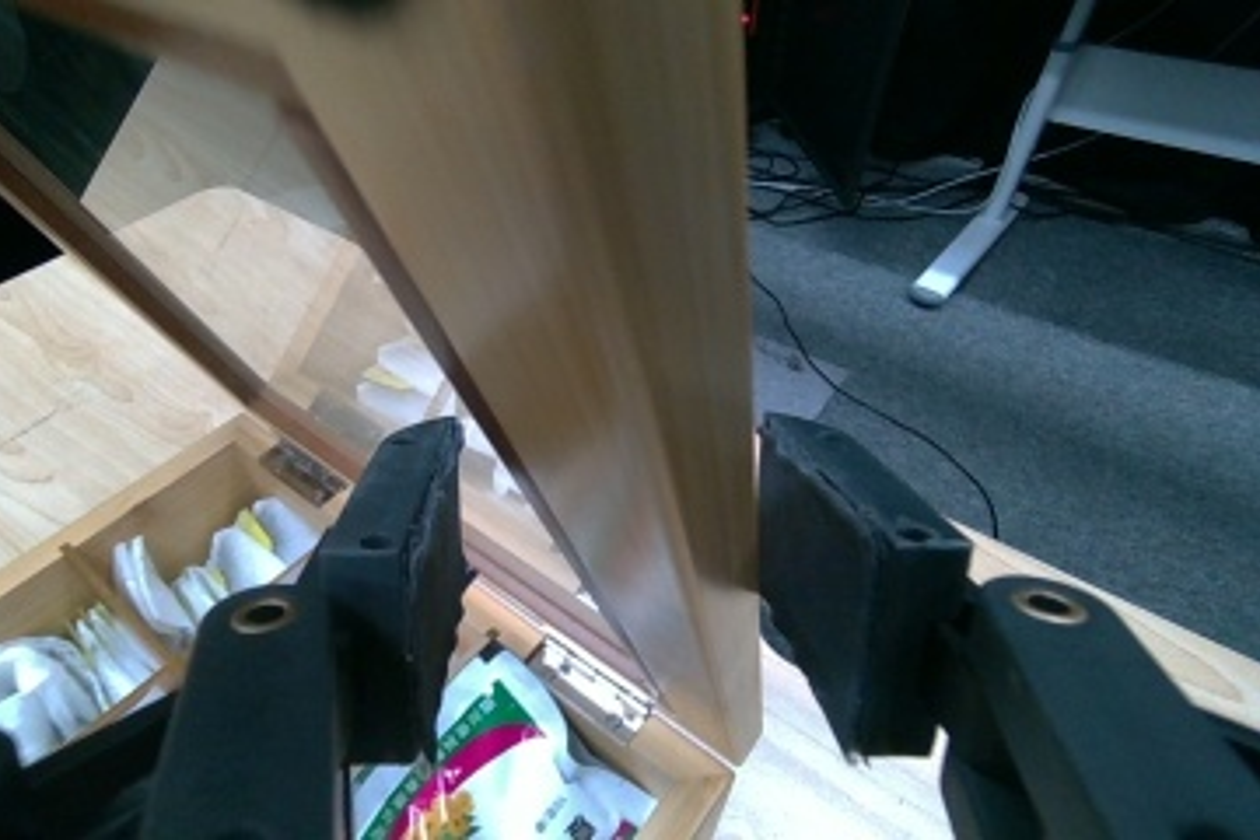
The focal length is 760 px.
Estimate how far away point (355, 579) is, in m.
0.07
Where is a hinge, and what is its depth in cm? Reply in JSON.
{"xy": [596, 691], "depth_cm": 22.1}
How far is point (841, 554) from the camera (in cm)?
7.8
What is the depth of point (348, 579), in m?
0.07
